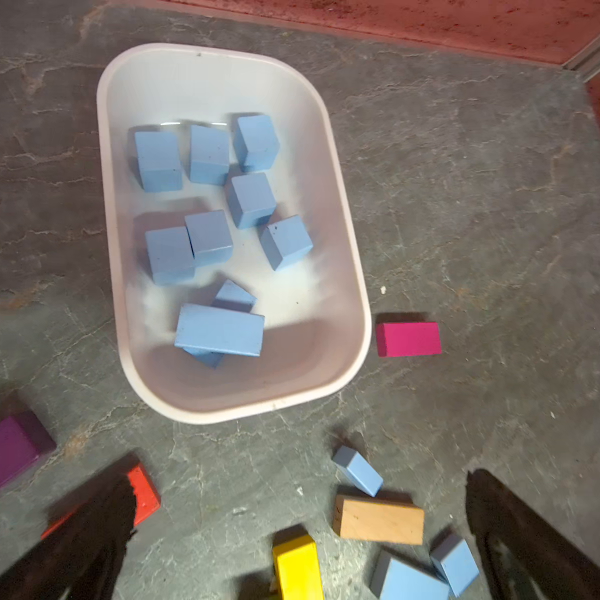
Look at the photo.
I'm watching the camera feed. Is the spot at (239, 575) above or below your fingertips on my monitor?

Below.

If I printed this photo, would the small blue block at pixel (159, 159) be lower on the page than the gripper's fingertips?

No.

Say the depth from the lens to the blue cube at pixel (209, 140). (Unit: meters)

About 0.268 m.

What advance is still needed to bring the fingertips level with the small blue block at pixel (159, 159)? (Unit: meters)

About 0.208 m.

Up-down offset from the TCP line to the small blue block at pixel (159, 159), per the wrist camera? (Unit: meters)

Up: 0.061 m.

